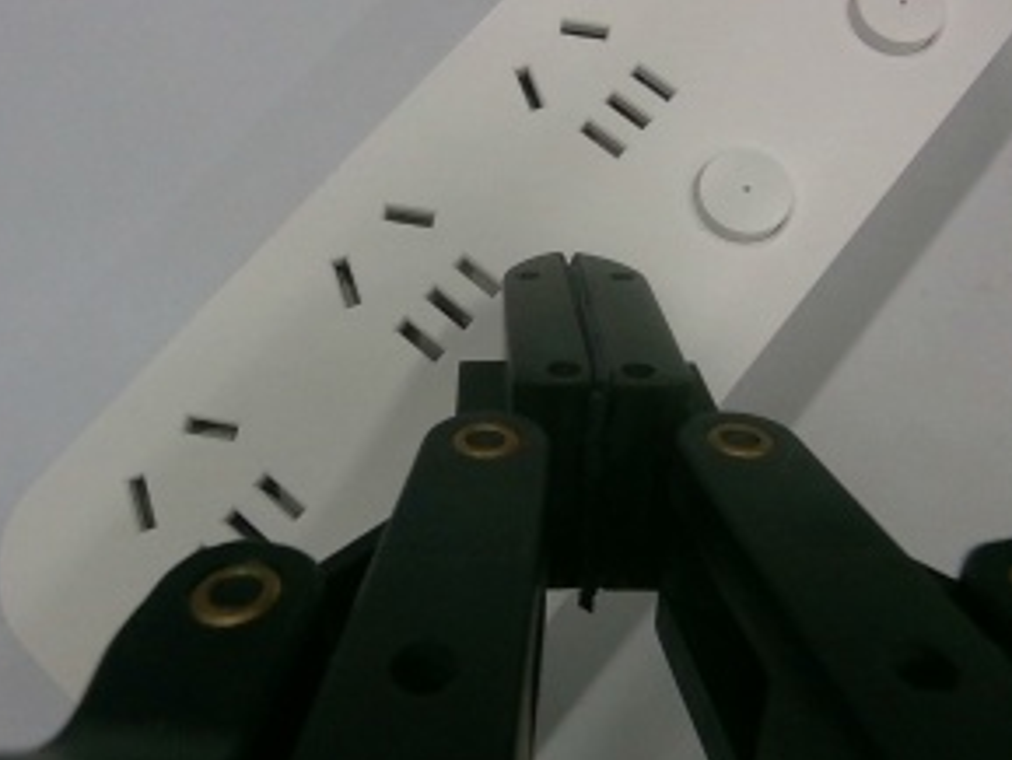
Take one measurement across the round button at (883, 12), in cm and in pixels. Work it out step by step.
True span: about 1.5 cm
Endpoints: (852, 12), (943, 12)
Span in pixels = 943 - 852 = 91 px
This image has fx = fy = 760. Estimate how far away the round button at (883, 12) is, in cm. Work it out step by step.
Depth = focal length * true span / span in pixels = 760 * 1.5 / 91 = 12.5 cm
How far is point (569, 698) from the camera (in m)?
0.13
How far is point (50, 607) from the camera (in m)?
0.10
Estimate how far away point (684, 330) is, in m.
0.11
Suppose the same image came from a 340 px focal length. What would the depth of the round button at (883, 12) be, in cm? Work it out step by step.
Depth = focal length * true span / span in pixels = 340 * 1.5 / 91 = 5.6 cm
